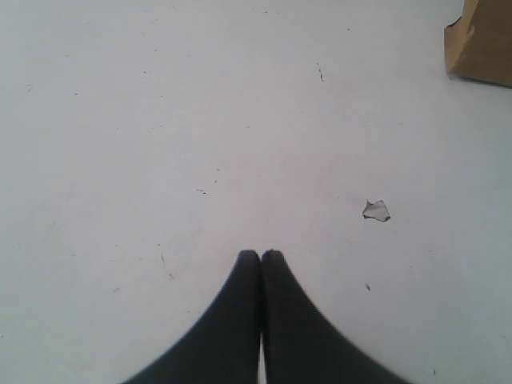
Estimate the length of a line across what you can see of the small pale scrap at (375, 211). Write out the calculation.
Actual span ≈ 2.0 cm
Edge pixels: (363, 211), (388, 211)
Apparent span = 388 − 363 = 25 px
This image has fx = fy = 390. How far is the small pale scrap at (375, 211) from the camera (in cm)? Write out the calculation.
Distance = focal length × actual span / apparent span = 390 × 2.0 / 25 = 31.2 cm
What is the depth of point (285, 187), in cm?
33.2
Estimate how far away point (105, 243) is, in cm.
28.7
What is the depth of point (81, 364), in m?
0.225
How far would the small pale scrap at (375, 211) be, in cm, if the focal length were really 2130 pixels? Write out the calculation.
Distance = focal length × actual span / apparent span = 2130 × 2.0 / 25 = 170.4 cm
